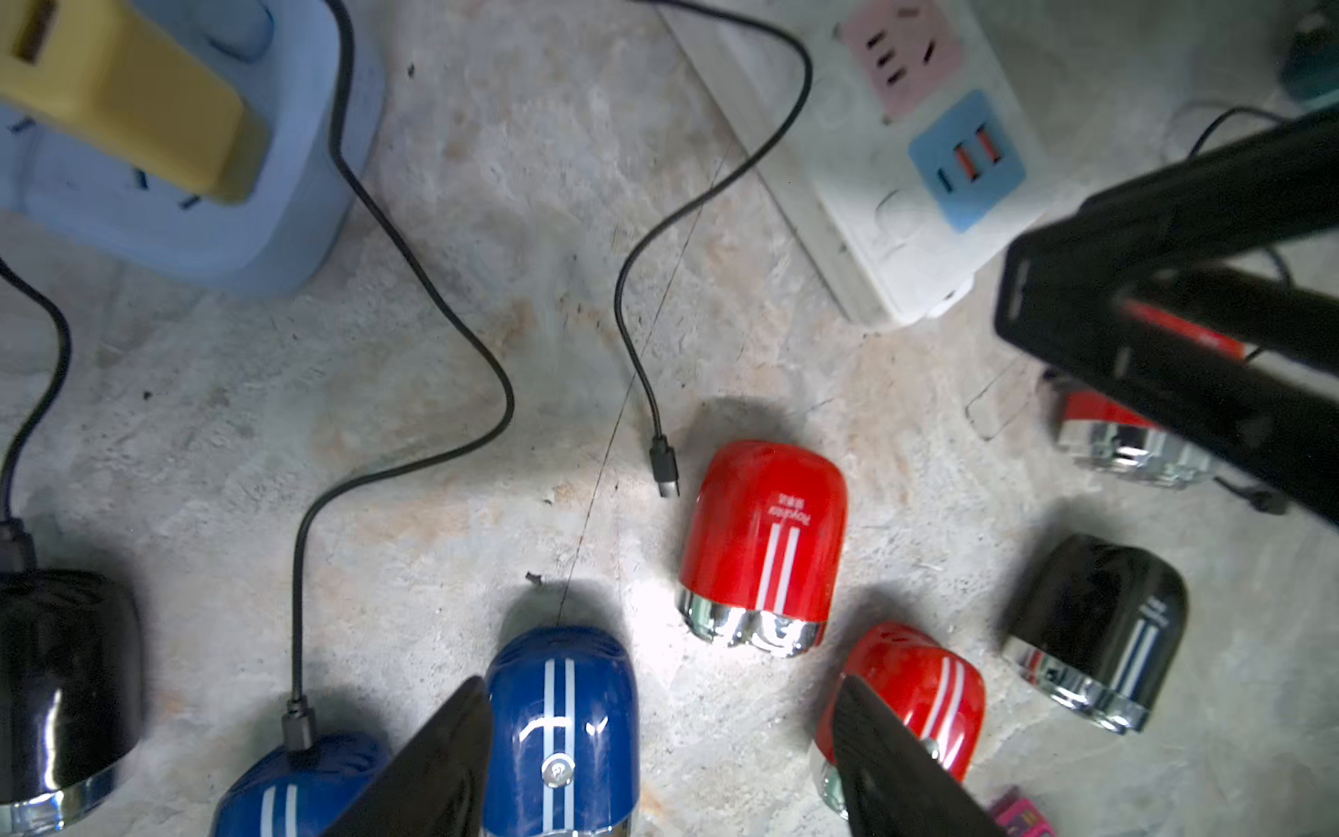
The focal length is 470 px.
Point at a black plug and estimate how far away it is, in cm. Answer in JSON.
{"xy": [662, 455], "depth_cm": 17.8}
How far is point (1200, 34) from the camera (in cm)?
20.3
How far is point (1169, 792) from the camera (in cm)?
22.8
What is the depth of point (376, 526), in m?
0.172
